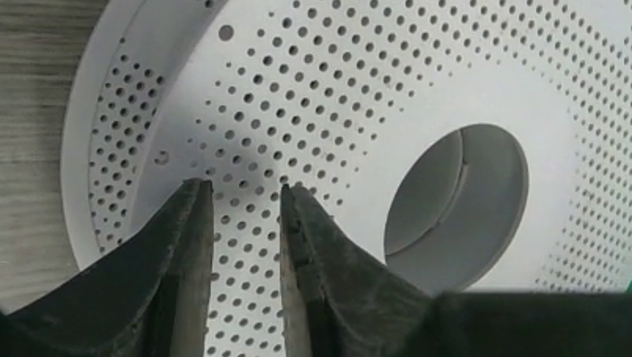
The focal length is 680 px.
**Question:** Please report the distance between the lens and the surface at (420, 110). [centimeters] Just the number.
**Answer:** 16.7

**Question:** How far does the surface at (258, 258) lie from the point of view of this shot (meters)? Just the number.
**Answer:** 0.162

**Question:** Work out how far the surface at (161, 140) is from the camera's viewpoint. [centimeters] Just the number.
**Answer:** 13.7

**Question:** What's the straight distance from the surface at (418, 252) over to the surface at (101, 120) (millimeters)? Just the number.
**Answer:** 99

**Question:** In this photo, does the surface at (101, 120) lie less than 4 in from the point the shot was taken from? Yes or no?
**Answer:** No

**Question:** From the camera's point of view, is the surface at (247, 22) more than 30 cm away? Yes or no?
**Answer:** No

